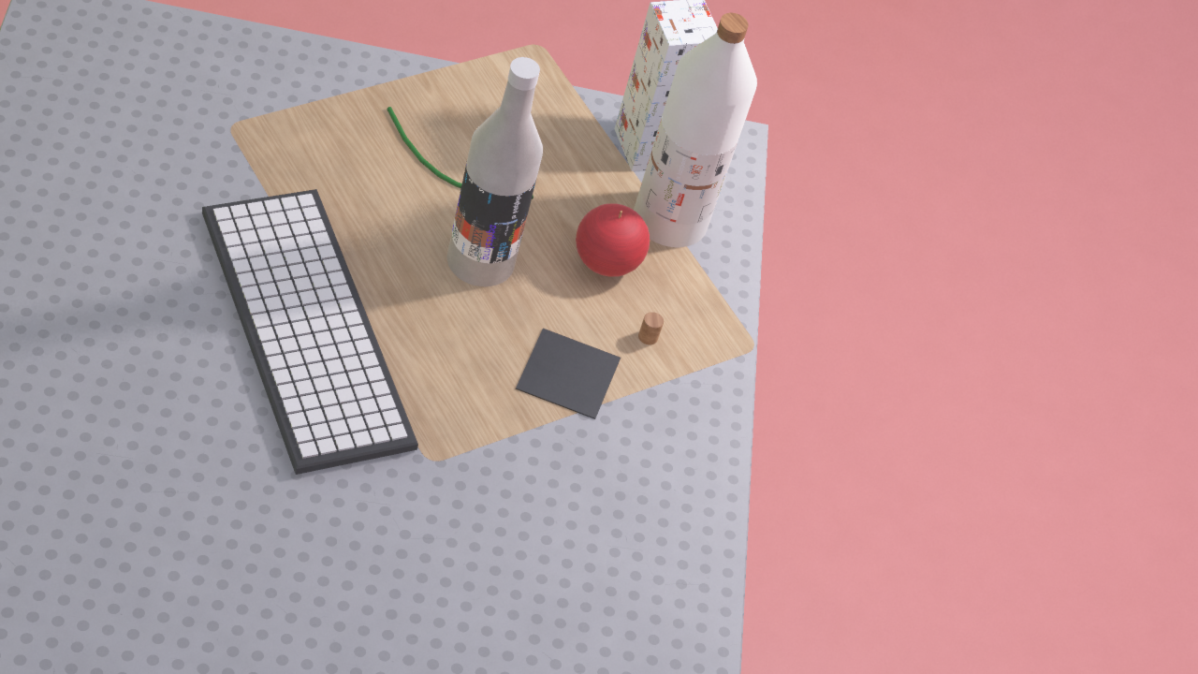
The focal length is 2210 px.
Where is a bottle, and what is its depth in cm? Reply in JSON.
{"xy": [498, 184], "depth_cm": 230.0}
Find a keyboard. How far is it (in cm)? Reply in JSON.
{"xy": [308, 331], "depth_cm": 232.0}
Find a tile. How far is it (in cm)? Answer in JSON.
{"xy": [568, 373], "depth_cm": 237.1}
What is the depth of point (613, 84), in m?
3.807
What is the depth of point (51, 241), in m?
2.352
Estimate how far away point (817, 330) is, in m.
3.543
